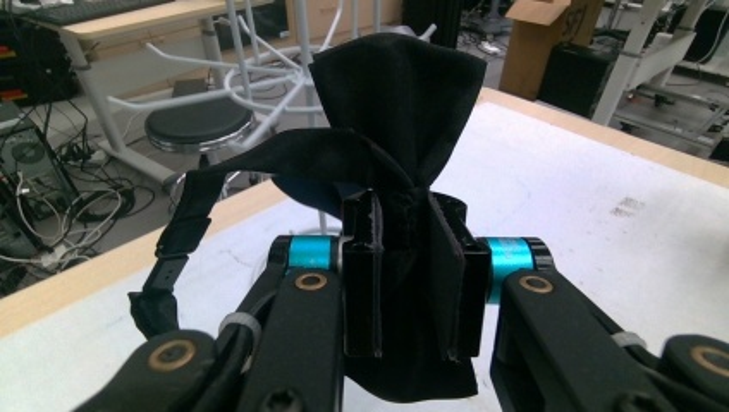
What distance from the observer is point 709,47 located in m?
2.55

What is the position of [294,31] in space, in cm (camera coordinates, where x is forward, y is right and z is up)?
(274.4, -51.6, 128.8)

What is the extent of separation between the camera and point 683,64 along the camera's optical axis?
2.54 metres

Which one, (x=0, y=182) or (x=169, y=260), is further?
(x=0, y=182)

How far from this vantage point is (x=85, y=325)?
320 millimetres

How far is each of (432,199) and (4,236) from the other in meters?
1.56

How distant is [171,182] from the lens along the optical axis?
4.820 ft

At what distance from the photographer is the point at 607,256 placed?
0.39m

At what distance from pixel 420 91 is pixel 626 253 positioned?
0.40m

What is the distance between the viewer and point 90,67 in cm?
139.4

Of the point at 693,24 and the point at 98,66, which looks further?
the point at 693,24

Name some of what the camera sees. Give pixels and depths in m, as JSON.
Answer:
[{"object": "black stool", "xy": [198, 129], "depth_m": 1.053}]

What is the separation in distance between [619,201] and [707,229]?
0.296 feet

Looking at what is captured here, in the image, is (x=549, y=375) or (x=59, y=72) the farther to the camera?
(x=59, y=72)

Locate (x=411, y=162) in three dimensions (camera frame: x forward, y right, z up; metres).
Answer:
(0.103, 0.013, 0.012)

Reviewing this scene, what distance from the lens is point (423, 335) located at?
9.1cm

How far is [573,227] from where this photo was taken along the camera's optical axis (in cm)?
42.6

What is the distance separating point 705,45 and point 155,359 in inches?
141.90
